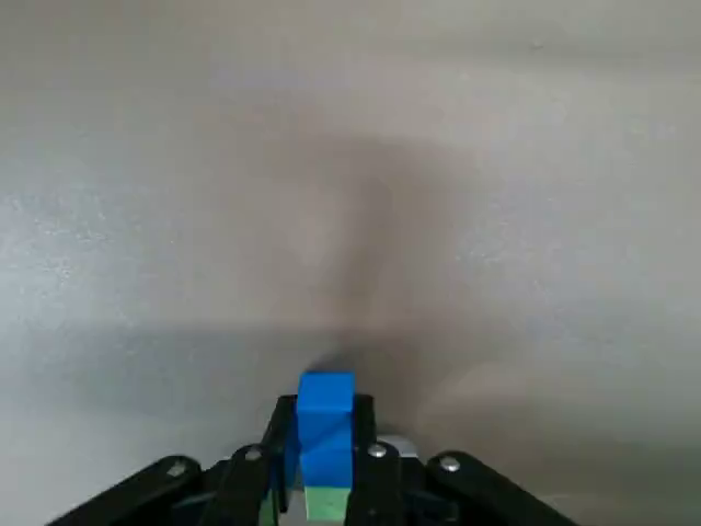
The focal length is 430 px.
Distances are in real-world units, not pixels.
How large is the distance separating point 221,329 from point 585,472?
15.6 cm

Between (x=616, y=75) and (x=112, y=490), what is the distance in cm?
16.4

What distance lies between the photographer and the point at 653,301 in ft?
0.460

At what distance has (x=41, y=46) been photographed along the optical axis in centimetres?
11.5

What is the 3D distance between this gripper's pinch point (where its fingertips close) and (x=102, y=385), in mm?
87

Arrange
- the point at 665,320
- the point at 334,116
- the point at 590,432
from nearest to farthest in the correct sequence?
the point at 334,116 < the point at 665,320 < the point at 590,432

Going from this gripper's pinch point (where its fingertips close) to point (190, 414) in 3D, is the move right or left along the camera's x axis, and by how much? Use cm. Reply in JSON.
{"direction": "left", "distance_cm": 5.5}

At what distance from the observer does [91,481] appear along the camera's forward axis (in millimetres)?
180

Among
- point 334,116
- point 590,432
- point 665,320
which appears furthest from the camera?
point 590,432

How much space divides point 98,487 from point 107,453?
0.069 feet

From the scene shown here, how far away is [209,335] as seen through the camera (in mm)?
150

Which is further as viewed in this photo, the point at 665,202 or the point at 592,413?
the point at 592,413

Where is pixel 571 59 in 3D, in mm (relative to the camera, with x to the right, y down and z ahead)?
(59, -55, 113)

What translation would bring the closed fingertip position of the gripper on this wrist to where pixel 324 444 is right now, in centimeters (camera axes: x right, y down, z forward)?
(0.0, 0.5, -1.6)

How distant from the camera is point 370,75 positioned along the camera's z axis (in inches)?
4.55

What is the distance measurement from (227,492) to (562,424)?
0.131 m

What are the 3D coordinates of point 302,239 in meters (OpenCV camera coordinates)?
(-0.016, -0.008, 0.135)

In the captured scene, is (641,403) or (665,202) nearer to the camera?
(665,202)

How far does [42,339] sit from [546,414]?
0.620 ft

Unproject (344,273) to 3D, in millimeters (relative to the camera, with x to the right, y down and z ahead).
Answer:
(-2, 3, 139)

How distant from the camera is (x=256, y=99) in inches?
4.67

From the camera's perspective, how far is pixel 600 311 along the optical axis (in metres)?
0.142

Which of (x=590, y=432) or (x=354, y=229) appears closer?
(x=354, y=229)

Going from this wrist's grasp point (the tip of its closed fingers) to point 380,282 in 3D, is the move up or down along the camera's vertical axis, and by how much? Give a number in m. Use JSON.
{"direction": "up", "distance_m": 0.049}

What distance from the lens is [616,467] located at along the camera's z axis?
0.559 feet

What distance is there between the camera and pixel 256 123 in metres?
0.121

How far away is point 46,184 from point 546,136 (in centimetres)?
15.0
